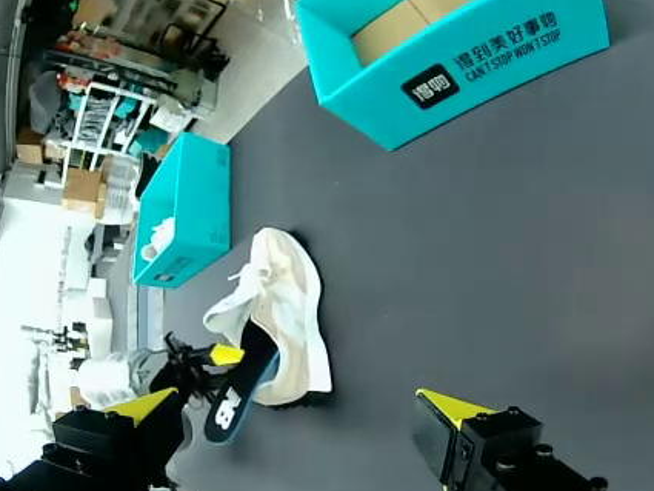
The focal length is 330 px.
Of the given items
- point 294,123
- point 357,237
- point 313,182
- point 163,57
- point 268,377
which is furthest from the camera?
point 163,57

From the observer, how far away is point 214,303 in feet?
2.36

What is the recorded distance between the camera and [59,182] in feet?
12.08

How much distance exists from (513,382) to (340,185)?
36.6 cm

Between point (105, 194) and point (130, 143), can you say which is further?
point (130, 143)

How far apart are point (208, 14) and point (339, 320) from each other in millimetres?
5643

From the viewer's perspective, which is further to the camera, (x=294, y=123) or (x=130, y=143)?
(x=130, y=143)

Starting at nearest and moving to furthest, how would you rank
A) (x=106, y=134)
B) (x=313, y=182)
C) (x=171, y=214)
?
(x=313, y=182), (x=171, y=214), (x=106, y=134)

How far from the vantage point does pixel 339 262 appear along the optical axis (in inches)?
18.62

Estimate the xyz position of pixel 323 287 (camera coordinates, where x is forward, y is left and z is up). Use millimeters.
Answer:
(484, 4, -62)

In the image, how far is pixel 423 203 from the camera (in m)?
0.39

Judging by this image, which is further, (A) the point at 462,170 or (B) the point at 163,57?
(B) the point at 163,57

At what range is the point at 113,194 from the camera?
2479 millimetres

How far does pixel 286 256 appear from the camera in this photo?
482 mm

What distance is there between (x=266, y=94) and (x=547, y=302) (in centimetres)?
256.0

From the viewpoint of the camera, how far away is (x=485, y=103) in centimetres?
34.7

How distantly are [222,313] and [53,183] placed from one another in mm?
5292

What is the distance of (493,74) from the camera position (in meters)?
0.30

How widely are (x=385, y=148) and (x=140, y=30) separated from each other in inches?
220.55

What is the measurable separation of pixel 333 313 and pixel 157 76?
342.2 centimetres

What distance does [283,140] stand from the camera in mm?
634

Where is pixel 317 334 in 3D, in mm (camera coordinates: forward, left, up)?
(452, 12, -128)

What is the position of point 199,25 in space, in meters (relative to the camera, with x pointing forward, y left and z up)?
(4.154, 1.981, 3.732)
